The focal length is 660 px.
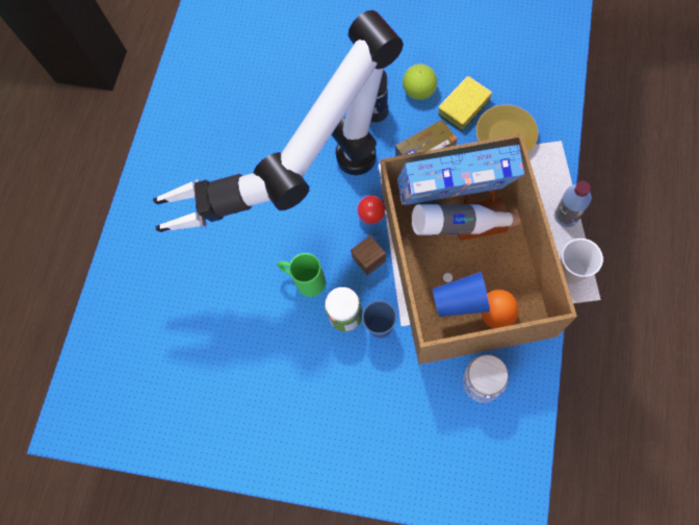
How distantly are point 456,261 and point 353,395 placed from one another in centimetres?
36.5

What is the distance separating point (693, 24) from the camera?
2371mm

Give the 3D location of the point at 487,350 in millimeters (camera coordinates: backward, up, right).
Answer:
(-1369, -185, 290)

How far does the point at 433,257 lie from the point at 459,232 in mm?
144

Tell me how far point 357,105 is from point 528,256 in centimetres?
49.7

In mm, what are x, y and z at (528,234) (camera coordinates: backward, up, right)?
(-1414, 60, 391)

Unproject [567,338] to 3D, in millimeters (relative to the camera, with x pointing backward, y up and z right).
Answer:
(-2023, -236, 681)

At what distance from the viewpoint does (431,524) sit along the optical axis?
50.11 inches

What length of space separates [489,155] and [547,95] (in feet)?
1.480

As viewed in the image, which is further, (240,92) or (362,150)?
(240,92)

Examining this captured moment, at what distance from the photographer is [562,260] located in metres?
1.339

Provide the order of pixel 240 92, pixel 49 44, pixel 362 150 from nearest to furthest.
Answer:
pixel 362 150 → pixel 240 92 → pixel 49 44

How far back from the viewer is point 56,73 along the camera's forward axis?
7.916 ft

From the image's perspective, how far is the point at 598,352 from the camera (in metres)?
2.000

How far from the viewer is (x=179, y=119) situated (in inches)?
63.90

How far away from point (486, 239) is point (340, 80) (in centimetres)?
50.2

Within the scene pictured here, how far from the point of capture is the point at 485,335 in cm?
122.6

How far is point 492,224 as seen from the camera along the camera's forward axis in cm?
134.0

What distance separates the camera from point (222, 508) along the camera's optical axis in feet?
6.361

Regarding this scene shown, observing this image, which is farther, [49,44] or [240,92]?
[49,44]

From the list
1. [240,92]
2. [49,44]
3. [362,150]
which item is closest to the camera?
[362,150]

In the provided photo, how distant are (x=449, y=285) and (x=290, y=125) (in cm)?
58.7
